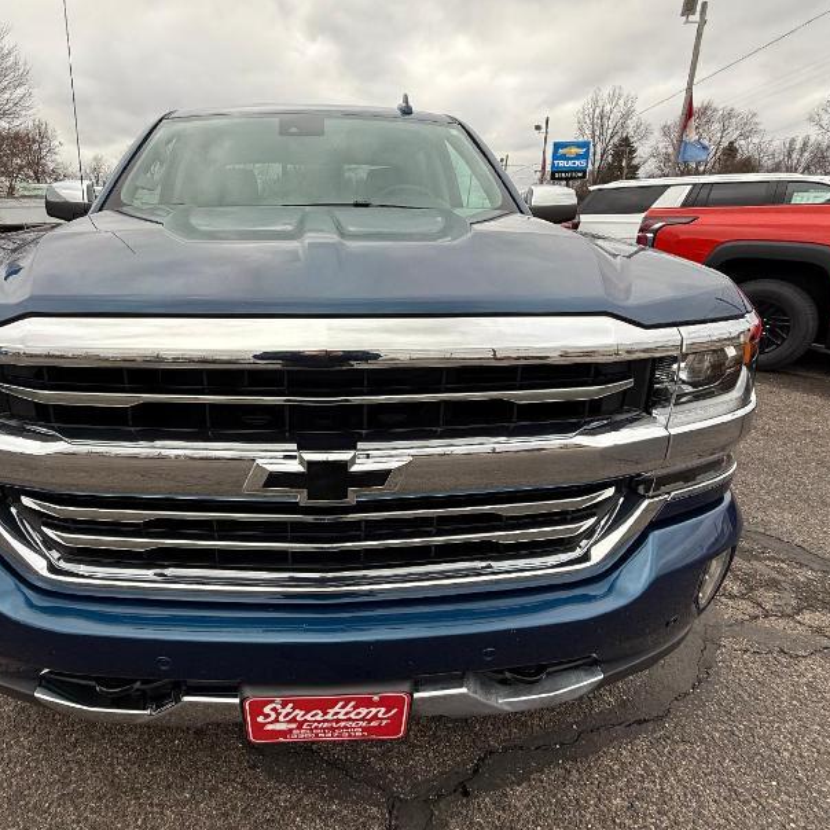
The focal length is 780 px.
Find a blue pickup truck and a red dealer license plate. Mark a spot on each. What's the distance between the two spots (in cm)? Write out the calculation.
Blue pickup truck: pixel (303, 434), depth ≈ 154.5 cm
Red dealer license plate: pixel (327, 718), depth ≈ 163.0 cm
Difference in the image plane ≈ 59.7 cm
Depth difference = 163.0 - 154.5 = 8.5 cm
Straight-line distance = √(difference in the image plane² + depth difference²) = √(59.7² + 8.5²) = 60.3 cm
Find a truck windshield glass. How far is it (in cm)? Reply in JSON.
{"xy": [309, 166], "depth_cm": 287.0}
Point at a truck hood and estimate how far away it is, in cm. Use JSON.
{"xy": [298, 271], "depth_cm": 161.9}
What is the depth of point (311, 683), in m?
1.591
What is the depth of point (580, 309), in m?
1.588
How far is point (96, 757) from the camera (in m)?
2.067
